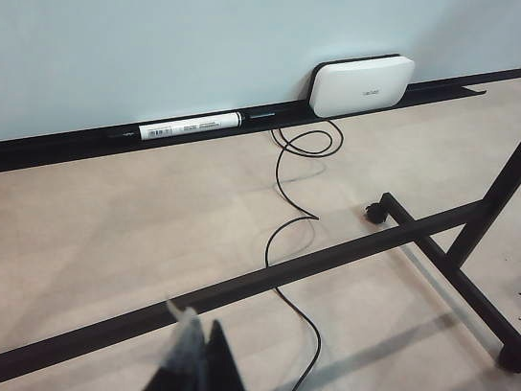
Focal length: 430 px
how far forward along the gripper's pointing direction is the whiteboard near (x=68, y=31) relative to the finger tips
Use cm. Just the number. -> 29.4
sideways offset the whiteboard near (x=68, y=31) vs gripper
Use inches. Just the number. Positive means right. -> -5.4
